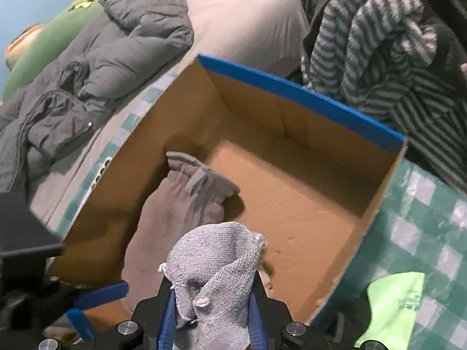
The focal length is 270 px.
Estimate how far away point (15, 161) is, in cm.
77.3
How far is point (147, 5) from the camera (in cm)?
73.3
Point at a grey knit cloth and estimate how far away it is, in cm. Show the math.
Pixel: (211, 267)
Endpoints: (171, 282), (249, 294)
Size in pixels = sqrt((249 - 171)**2 + (294 - 282)**2) = 79 px
Real size ~ 3.2 cm
Distance from the camera = focal length * real size / size in pixels = 270 * 3.2 / 79 = 10.9 cm
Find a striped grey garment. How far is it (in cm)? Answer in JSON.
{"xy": [371, 57], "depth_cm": 32.2}
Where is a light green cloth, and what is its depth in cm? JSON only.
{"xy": [395, 296], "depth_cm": 20.0}
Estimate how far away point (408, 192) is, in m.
0.236
